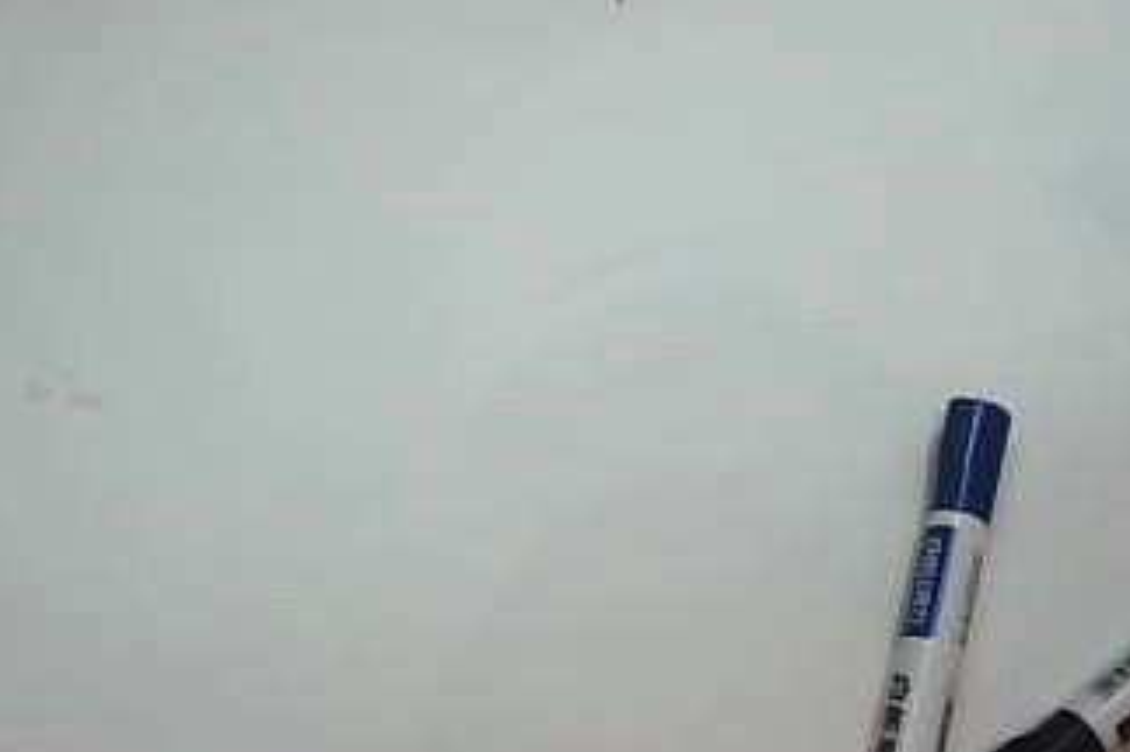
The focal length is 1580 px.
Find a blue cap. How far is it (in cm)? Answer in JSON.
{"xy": [974, 438], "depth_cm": 39.5}
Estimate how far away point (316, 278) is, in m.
0.425
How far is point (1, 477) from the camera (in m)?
0.396
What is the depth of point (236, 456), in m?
0.400
